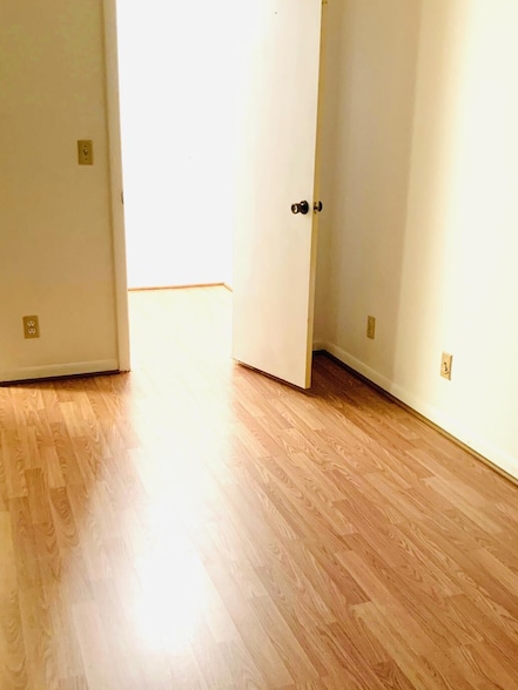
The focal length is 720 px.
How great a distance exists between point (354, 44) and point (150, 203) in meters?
2.33

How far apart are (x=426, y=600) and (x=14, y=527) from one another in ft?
4.37

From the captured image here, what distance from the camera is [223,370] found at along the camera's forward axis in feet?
12.8

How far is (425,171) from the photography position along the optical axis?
3170 millimetres

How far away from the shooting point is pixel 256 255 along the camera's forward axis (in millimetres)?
3778

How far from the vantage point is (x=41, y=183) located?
135 inches

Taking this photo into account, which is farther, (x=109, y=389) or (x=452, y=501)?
(x=109, y=389)

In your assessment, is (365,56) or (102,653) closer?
(102,653)

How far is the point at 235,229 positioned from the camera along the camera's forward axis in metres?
3.90

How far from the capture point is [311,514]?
97.8 inches

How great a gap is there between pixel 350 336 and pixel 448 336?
2.98 feet

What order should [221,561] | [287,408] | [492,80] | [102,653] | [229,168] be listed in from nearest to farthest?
[102,653]
[221,561]
[492,80]
[287,408]
[229,168]

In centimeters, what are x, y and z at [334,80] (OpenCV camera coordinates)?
(40, -140, 383)

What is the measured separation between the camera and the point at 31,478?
2.68 m

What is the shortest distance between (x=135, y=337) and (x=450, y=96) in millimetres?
2343

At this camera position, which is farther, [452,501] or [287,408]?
[287,408]

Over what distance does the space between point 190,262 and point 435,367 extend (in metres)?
2.96

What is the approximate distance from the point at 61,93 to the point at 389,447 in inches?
86.8

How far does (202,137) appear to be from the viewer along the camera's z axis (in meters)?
5.57

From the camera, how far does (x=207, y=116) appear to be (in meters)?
5.53

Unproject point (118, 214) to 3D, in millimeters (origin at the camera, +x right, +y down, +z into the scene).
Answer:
(-705, -654, 3582)

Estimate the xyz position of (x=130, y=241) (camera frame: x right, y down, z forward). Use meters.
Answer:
(-1.00, -0.81, 5.60)

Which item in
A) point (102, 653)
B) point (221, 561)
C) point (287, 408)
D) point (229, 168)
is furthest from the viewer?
point (229, 168)
